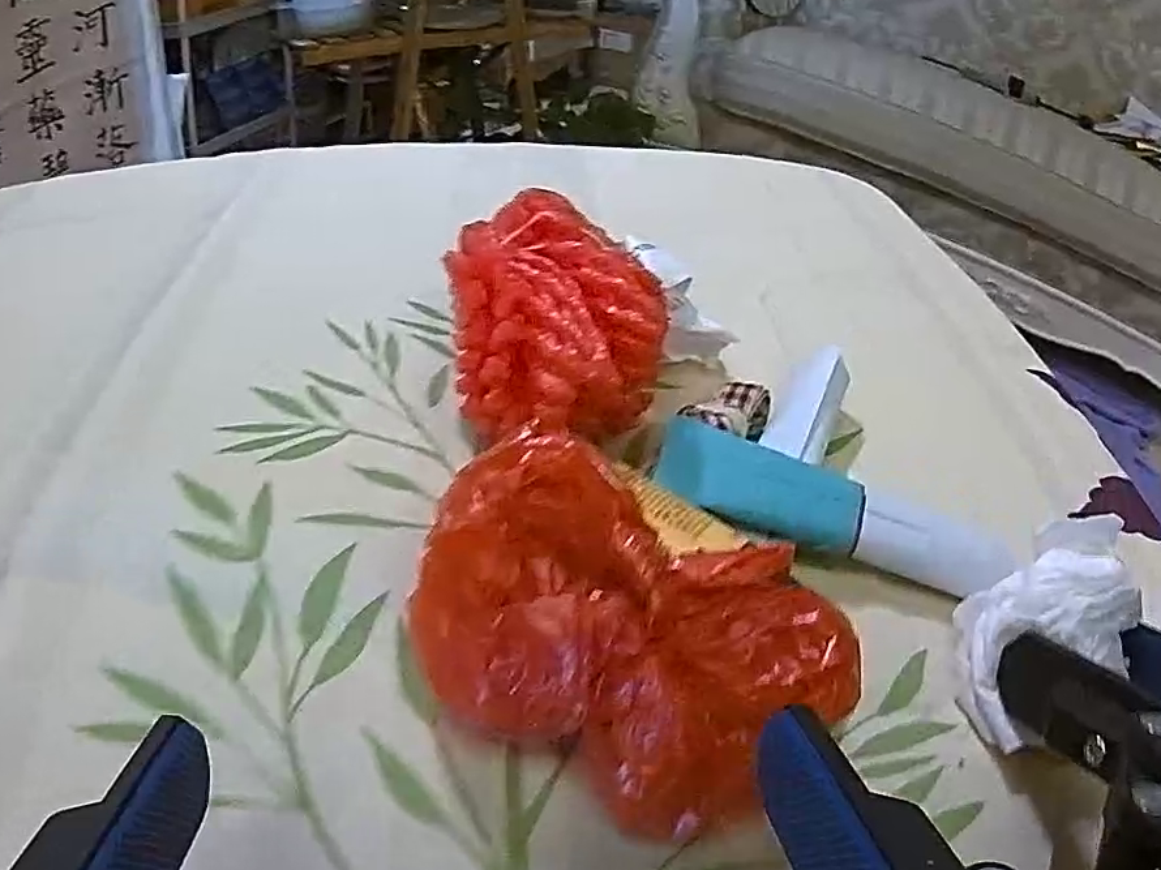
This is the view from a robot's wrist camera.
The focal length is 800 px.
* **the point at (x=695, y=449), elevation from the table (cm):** 1.7
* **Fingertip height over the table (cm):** 1.8
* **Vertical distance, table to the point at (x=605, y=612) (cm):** 3.5
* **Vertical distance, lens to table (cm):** 13.6
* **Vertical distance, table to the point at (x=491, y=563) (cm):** 3.7
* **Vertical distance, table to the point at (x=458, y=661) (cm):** 2.3
